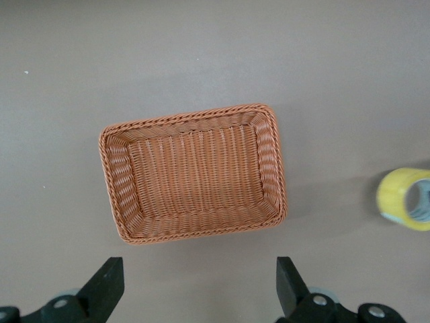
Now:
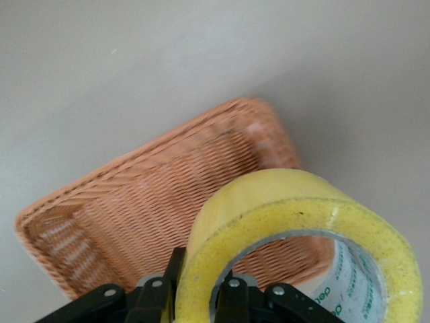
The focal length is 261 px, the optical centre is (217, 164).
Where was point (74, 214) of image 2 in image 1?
[129, 145]
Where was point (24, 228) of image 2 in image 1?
[106, 136]
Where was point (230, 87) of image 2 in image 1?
[254, 101]
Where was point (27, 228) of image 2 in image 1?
[107, 137]
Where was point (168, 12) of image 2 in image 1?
[236, 51]
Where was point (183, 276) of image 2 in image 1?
moved
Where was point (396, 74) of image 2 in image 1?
[343, 124]
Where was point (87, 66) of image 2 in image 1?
[179, 61]
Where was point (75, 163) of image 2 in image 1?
[145, 113]
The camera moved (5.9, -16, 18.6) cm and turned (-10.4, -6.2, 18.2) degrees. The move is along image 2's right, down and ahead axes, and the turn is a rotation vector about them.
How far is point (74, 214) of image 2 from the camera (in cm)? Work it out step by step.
In image 1: (129, 145)
Lens distortion: small
With the camera's turn undone = (129, 145) rotated by (10.4, 6.2, -18.2) degrees = (149, 122)
Disparity in y = 122 - 214 = -92 px
Pixels from centre = 122 - 164 = -42 px
Depth = (focal length * move down - pixels from centre * move ahead) / disparity = (261 * (-16) - (-42) * 18.6) / (-92) = (-4176 - (-781.2)) / (-92) = -3394.8 / (-92) = 36.9 cm
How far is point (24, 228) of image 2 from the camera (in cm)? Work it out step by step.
In image 1: (106, 136)
Lens distortion: small
With the camera's turn undone = (106, 136) rotated by (10.4, 6.2, -18.2) degrees = (125, 121)
Disparity in y = 121 - 228 = -107 px
Pixels from centre = 121 - 164 = -43 px
Depth = (focal length * move down - pixels from centre * move ahead) / disparity = (261 * (-16) - (-43) * 18.6) / (-107) = (-4176 - (-799.8)) / (-107) = -3376.2 / (-107) = 31.6 cm
